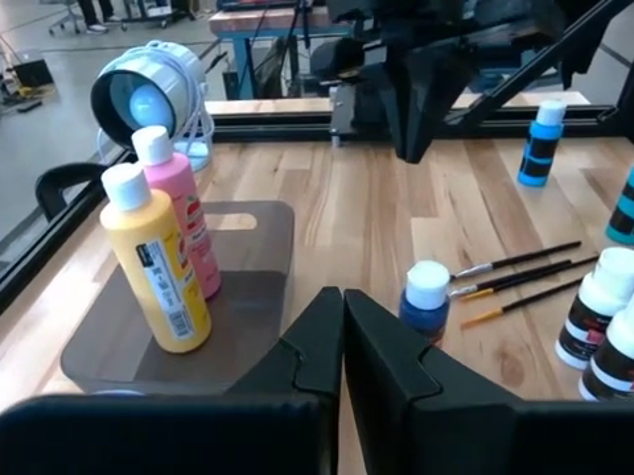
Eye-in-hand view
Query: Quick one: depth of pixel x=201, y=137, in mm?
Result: I'd estimate 616mm.
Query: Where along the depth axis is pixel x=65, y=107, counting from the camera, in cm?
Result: Depth: 365.2cm.
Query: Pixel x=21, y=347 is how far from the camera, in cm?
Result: The depth is 37.9cm.
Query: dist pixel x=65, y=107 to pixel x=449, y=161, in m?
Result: 4.007m
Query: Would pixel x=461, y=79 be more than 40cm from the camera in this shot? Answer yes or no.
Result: no
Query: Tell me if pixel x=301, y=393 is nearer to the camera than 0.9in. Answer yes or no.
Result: no
